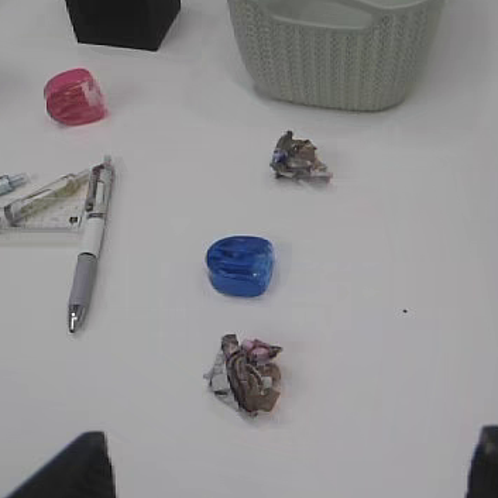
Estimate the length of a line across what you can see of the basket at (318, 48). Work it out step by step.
True size ≈ 13.4 cm
Opposite edges: (240, 51), (428, 51)
Apparent size = 428 - 240 = 188 px
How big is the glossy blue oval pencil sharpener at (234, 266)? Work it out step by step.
True size ≈ 3.9 cm
Opposite edges: (208, 266), (272, 266)
Apparent size = 272 - 208 = 64 px
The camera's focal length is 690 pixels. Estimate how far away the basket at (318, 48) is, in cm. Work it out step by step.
Distance from the camera = focal length · true size / apparent size = 690 · 13.4 / 188 = 49.2 cm
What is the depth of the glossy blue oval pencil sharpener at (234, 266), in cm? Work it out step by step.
Distance from the camera = focal length · true size / apparent size = 690 · 3.9 / 64 = 42.0 cm
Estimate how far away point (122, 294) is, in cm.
42.7
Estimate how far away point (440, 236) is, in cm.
45.0
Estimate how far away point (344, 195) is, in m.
0.474
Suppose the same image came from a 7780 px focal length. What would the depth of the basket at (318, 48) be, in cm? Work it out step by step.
Distance from the camera = focal length · true size / apparent size = 7780 · 13.4 / 188 = 554.5 cm
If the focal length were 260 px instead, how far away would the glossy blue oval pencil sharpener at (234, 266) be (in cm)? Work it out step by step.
Distance from the camera = focal length · true size / apparent size = 260 · 3.9 / 64 = 15.8 cm
